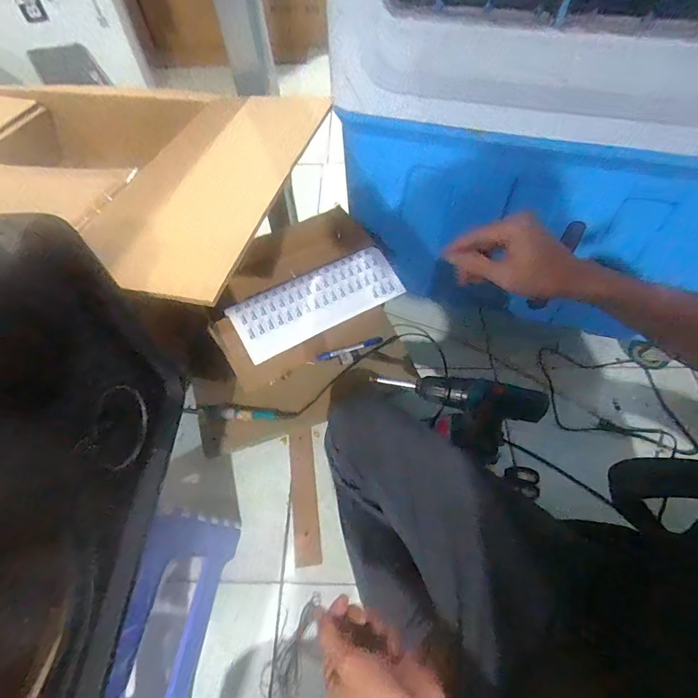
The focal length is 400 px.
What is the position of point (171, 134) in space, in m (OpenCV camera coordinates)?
(-0.316, -0.383, 0.722)

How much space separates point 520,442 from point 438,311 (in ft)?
1.019

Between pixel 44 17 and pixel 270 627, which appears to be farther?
pixel 44 17

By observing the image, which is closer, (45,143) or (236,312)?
(236,312)

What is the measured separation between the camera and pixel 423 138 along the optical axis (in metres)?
0.535

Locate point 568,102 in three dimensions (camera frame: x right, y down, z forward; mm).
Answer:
(248, -278, 457)

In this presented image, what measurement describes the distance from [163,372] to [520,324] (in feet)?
2.318

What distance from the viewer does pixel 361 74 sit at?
49.5 cm

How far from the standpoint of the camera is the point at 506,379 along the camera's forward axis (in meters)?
0.840

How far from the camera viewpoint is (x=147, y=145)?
746mm

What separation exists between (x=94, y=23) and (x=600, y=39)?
4.607 ft

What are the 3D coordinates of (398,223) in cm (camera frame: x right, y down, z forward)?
(8.5, -21.7, 70.0)

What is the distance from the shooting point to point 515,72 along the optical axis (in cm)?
45.0

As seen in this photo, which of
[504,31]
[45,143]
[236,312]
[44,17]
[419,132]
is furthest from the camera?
[44,17]

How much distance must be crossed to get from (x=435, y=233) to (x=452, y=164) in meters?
0.150

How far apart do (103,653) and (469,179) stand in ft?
2.195

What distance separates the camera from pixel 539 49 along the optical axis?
0.433 m

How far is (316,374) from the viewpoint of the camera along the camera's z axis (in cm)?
75.7

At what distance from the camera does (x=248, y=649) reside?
1.931 feet

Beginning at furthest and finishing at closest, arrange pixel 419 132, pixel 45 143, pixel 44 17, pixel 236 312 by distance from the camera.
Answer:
pixel 44 17
pixel 45 143
pixel 236 312
pixel 419 132

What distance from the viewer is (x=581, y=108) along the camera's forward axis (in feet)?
1.507

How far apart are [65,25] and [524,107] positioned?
1.394 metres

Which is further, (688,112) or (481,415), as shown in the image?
(481,415)
